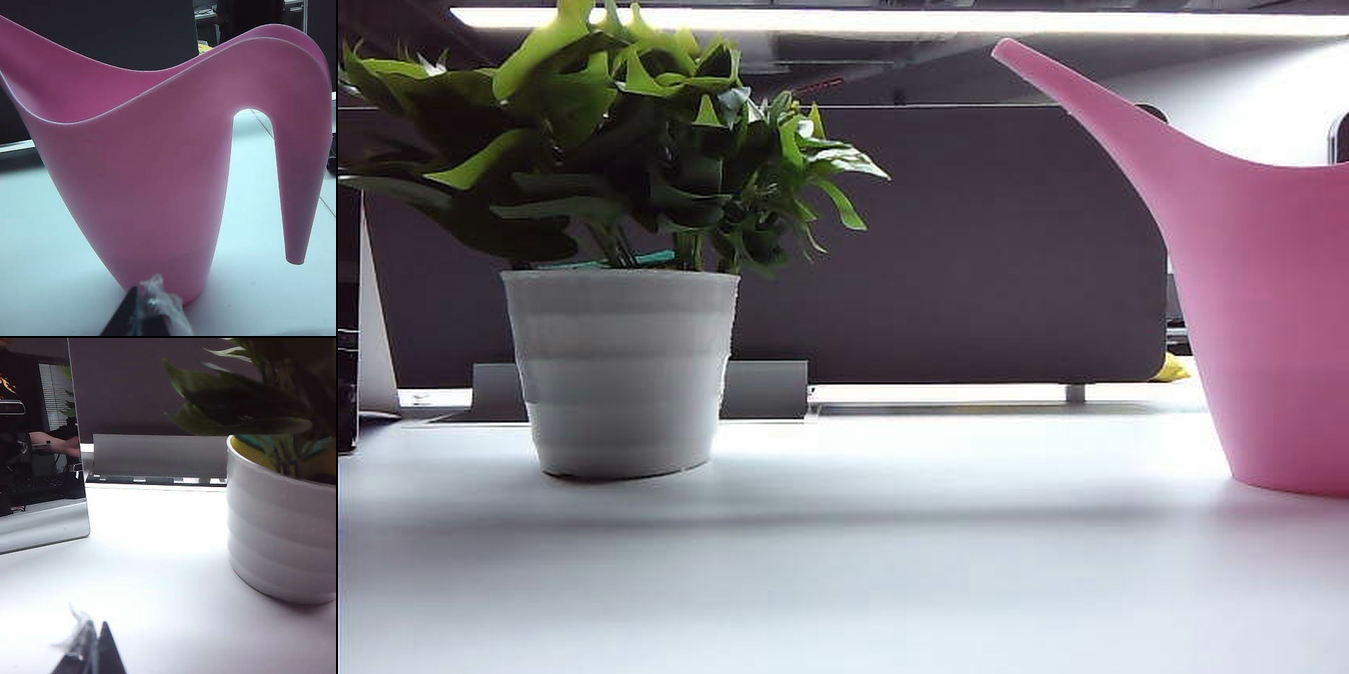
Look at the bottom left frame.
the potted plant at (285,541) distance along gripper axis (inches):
6.1
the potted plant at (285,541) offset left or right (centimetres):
13.9 right
